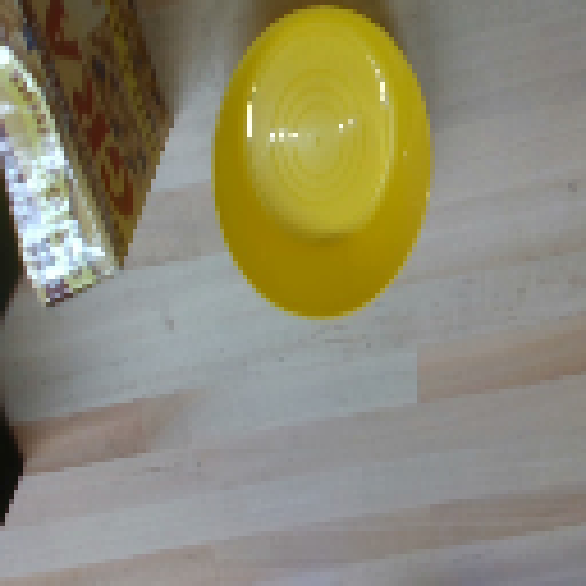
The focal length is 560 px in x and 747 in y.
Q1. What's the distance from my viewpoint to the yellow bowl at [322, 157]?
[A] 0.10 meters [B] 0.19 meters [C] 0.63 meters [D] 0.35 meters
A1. [D] 0.35 meters

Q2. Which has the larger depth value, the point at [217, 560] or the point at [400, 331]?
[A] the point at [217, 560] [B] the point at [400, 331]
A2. [A] the point at [217, 560]

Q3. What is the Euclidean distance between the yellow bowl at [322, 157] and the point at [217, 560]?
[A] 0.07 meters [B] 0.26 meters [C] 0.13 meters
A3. [B] 0.26 meters

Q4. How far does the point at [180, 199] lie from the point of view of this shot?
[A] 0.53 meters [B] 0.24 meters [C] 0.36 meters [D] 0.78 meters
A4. [C] 0.36 meters

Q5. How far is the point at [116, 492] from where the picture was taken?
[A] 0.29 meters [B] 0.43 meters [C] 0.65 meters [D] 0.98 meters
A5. [B] 0.43 meters

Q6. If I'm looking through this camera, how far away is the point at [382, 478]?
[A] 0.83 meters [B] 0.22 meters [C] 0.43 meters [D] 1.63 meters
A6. [C] 0.43 meters

